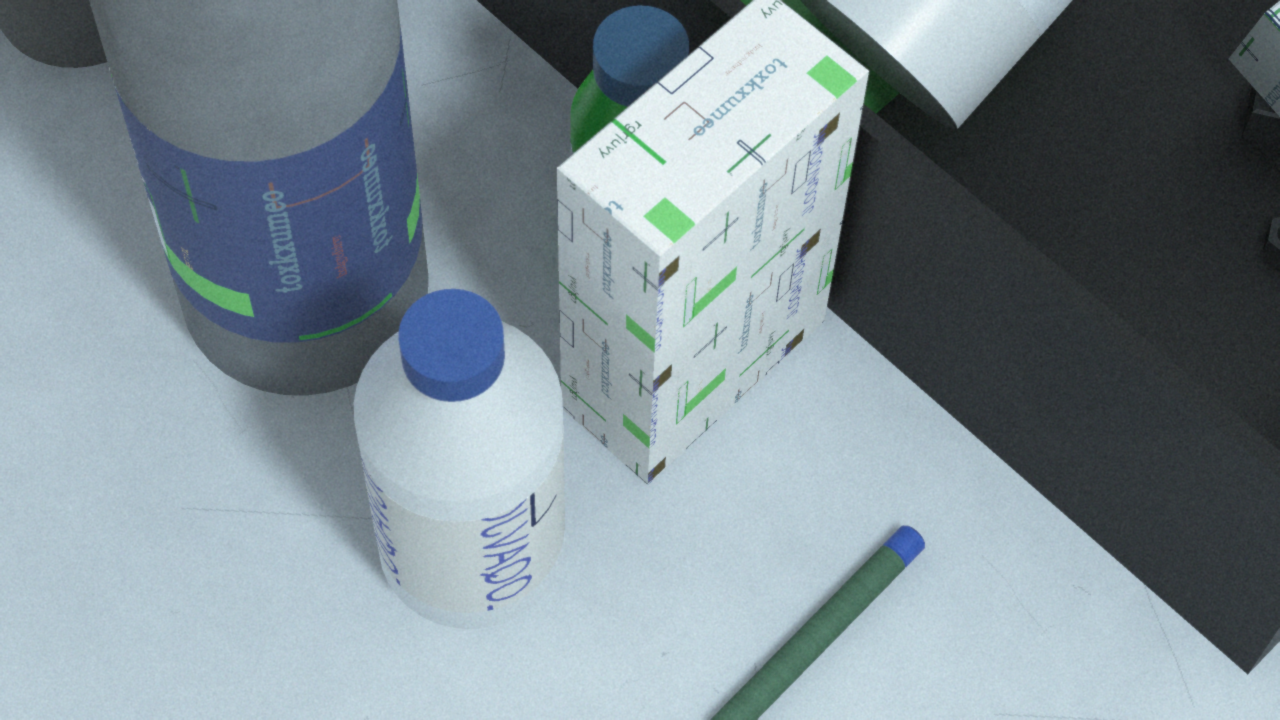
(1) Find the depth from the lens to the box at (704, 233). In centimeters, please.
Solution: 74.1
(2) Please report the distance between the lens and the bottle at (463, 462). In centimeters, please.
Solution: 74.3
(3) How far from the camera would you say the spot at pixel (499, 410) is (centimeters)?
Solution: 73.9
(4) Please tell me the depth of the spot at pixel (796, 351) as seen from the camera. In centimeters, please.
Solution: 89.3
